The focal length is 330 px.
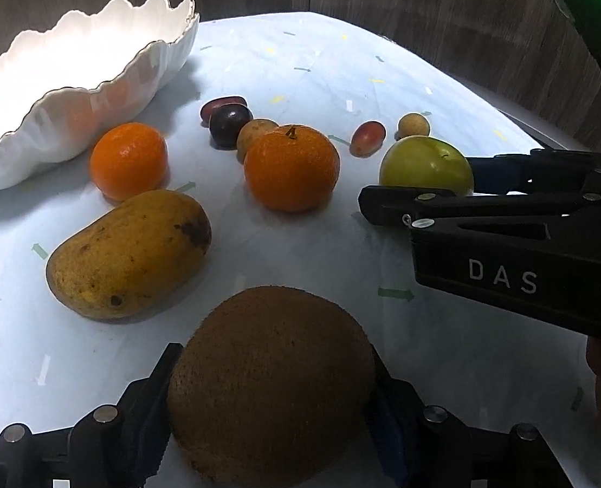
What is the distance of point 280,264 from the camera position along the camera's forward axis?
0.487 feet

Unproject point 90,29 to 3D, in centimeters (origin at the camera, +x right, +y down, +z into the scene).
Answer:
(-22.2, -24.4, 25.6)

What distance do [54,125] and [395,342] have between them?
0.19m

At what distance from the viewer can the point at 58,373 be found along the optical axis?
0.10 metres

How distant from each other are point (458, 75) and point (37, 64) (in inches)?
22.12

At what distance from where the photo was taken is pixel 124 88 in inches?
6.01

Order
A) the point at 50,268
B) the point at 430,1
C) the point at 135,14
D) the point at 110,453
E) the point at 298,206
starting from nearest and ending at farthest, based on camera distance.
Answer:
1. the point at 110,453
2. the point at 50,268
3. the point at 298,206
4. the point at 135,14
5. the point at 430,1

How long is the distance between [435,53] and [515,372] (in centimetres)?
46.7

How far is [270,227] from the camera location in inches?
6.34

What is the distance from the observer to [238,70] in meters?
0.27

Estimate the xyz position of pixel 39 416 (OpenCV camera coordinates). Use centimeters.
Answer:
(-10.6, 7.0, 9.1)

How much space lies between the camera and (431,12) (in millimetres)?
369

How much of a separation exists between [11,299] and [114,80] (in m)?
0.13

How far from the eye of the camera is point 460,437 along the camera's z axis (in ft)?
0.20

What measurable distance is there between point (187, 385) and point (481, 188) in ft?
0.52

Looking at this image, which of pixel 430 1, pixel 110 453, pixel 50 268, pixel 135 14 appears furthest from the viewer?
pixel 430 1

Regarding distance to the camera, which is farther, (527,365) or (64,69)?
(64,69)

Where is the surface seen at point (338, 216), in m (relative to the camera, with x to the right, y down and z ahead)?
(0.020, -0.014, 0.168)

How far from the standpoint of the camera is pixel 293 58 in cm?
28.8

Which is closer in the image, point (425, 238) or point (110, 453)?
point (110, 453)

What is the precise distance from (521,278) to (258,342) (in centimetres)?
6.5

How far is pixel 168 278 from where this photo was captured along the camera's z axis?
11.6 cm
